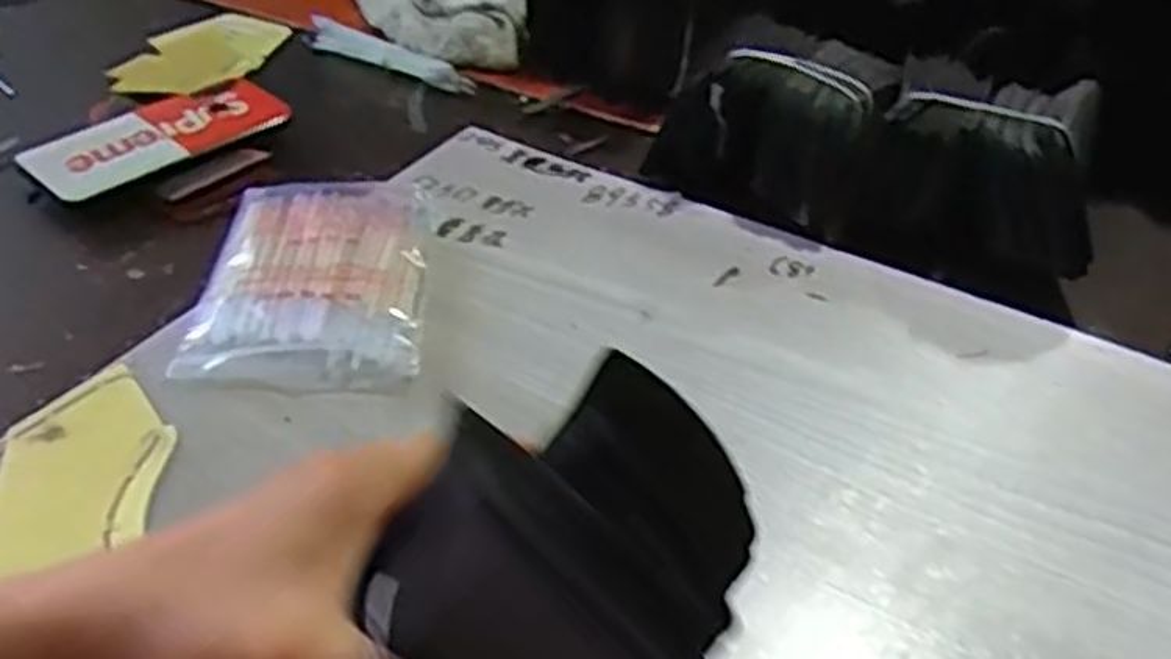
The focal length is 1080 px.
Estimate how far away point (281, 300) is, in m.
0.59
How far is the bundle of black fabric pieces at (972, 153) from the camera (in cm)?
66.3
